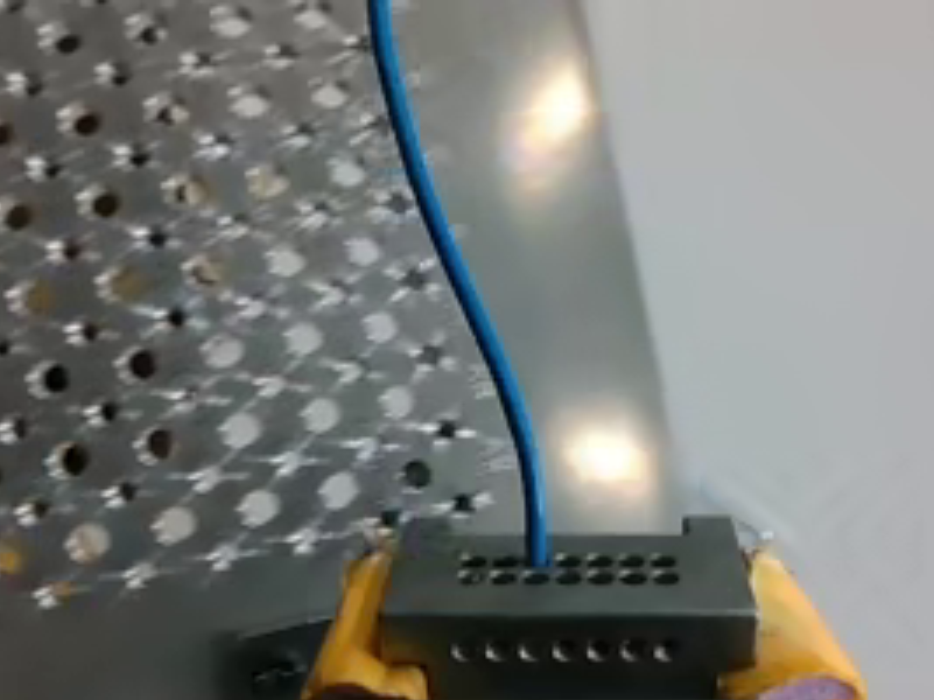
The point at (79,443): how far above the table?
It's 15 millimeters up.
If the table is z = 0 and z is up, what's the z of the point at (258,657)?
It's 23 millimeters up.
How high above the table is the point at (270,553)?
It's 18 millimeters up.
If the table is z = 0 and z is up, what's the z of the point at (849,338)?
Its height is 0 millimeters.
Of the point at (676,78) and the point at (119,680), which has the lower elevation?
The point at (676,78) is lower.
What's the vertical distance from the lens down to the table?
The camera is at 288 millimeters.
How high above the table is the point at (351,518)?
Its height is 18 millimeters.
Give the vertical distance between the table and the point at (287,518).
Its height is 18 millimeters.
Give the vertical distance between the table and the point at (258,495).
Its height is 17 millimeters.
